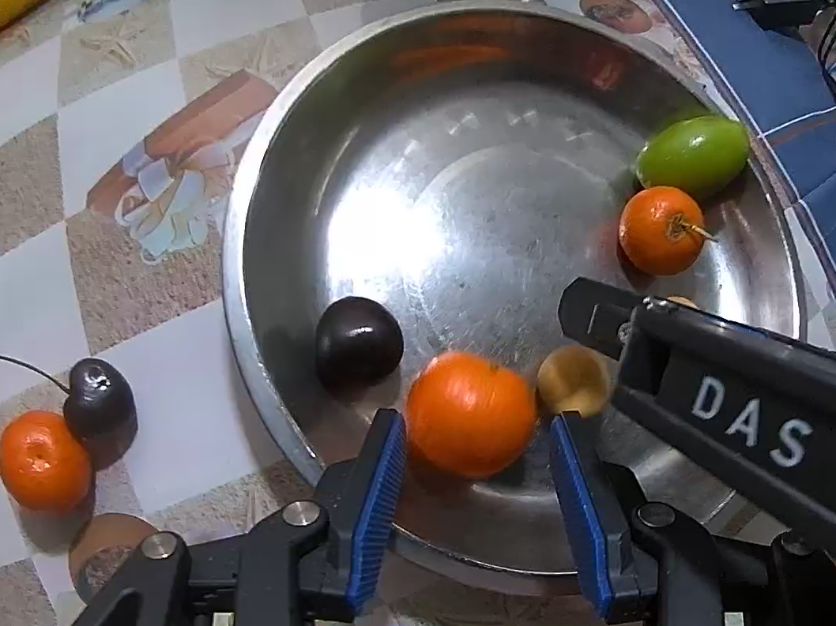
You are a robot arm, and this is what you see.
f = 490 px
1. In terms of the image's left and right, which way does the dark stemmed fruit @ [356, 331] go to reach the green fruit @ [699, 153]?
Right
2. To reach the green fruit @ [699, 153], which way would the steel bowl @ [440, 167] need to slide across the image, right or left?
Right
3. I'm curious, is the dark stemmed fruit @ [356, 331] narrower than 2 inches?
Yes
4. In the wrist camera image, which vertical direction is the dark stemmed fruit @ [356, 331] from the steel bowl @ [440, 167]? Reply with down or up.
Down
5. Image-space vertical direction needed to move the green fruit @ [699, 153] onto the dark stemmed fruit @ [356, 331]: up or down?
Down
